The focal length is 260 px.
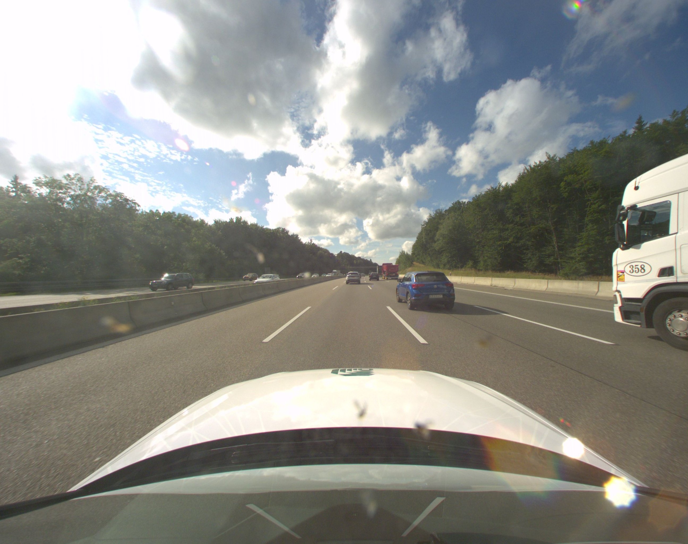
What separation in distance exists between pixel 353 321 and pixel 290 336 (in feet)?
8.22

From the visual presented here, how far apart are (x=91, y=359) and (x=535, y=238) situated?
62835 millimetres

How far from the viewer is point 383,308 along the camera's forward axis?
10.9 metres

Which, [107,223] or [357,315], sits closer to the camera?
[357,315]

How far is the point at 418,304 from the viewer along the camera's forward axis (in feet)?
29.1

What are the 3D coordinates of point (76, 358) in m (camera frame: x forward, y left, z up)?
(4.86, 5.15, -1.64)

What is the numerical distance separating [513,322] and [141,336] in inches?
395

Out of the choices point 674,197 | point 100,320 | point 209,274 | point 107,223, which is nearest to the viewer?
point 674,197

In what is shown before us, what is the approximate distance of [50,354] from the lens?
5.12 metres

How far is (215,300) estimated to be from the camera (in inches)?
468

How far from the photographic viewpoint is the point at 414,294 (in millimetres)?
9487

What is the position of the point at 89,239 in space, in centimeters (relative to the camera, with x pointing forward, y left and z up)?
(3546, 3576, 426)

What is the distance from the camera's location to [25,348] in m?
4.91

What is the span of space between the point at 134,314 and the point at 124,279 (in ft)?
122

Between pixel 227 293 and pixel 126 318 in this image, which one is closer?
pixel 126 318

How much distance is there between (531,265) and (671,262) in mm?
54238

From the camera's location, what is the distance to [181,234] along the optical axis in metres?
46.2

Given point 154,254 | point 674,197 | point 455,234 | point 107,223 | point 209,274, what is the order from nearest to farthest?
point 674,197 < point 107,223 < point 154,254 < point 209,274 < point 455,234

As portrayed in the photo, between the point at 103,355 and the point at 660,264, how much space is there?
11.1 meters

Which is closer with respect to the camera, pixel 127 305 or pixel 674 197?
pixel 674 197

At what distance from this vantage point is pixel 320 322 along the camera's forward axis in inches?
315

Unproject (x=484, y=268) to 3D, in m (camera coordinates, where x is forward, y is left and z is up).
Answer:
(58.42, -30.78, 0.46)

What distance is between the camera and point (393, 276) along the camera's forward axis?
5246 centimetres
